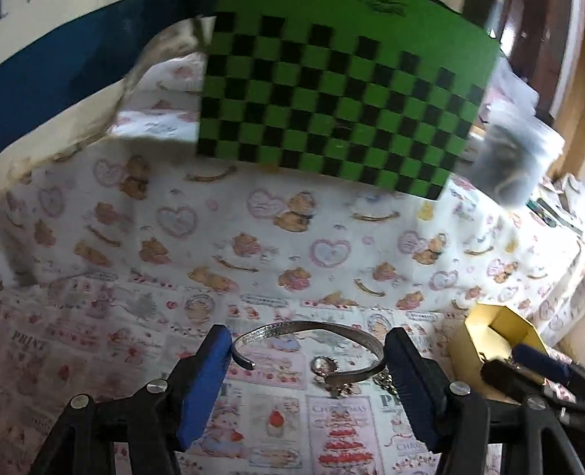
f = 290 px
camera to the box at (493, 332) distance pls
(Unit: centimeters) Somewhere near 27.7 cm.
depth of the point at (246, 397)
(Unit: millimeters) Roughly 179 mm from the viewpoint.
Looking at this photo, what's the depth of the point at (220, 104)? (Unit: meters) The depth is 0.148 m.
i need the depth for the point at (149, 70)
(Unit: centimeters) Depth: 24.3 cm.
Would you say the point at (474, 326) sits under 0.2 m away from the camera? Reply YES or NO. NO
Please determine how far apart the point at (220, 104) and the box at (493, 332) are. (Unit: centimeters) About 37.2 cm, straight-line.
